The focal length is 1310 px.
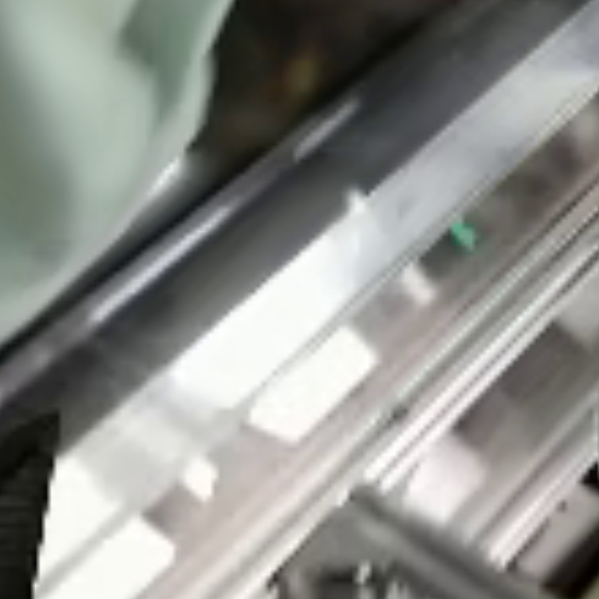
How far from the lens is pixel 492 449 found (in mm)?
566

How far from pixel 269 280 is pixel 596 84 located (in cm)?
17.6

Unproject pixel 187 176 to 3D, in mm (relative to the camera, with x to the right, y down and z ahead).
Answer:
(-32, -35, 377)

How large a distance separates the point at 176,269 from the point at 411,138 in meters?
0.097

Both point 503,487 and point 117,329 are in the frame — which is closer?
point 117,329

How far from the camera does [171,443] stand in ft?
1.311

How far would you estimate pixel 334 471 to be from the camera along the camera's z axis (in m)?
0.469

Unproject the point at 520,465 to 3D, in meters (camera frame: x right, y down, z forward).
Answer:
(0.101, 0.076, 0.600)

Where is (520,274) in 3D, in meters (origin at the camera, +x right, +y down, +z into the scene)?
(0.087, -0.010, 0.513)

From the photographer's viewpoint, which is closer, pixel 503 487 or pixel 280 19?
pixel 280 19

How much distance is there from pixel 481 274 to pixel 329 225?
0.360 ft

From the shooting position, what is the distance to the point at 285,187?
0.403 m

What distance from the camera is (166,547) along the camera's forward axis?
1.375ft

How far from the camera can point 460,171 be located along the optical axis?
1.485 ft

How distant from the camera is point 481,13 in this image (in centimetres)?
44.6

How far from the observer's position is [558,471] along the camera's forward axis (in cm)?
61.5

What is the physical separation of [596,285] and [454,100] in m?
0.146

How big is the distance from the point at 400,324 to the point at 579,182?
0.367ft

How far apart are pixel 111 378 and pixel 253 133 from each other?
0.273ft

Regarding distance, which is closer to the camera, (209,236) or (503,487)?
(209,236)

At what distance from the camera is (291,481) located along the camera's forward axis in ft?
1.513
